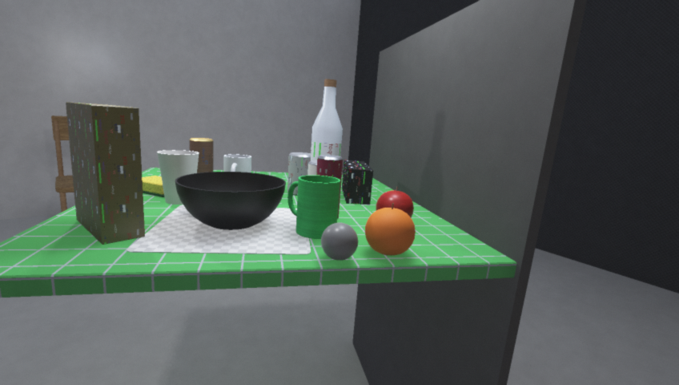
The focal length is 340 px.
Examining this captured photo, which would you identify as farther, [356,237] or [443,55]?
[443,55]

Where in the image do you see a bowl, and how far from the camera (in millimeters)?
(230, 204), 548 millimeters

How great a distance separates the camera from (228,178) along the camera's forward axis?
0.718 metres

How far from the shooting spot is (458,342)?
721 mm

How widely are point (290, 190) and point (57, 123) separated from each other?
233.4 centimetres

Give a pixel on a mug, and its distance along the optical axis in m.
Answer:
(315,204), 0.583 m

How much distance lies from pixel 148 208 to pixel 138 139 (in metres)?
0.242

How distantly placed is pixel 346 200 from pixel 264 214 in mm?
307

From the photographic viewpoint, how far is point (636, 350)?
1.609 meters

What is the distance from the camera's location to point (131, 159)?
512 millimetres

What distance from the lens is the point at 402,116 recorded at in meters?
1.037

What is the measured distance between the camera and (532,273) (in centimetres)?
241.3

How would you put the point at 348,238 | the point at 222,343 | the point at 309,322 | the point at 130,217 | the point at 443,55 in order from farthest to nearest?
1. the point at 309,322
2. the point at 222,343
3. the point at 443,55
4. the point at 130,217
5. the point at 348,238

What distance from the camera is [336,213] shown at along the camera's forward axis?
2.011 ft

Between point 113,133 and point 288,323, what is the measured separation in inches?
52.51

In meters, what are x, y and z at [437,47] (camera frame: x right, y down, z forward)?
(0.242, -0.357, 0.837)

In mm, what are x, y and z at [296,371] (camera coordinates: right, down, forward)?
(-166, 694, 1316)

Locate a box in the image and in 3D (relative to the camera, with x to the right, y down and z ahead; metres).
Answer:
[106,170], at (-0.336, -0.032, 0.490)

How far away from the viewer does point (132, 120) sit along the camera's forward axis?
50.3cm

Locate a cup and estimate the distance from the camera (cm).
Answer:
(175,170), 72.3 cm

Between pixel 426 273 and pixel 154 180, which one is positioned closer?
pixel 426 273
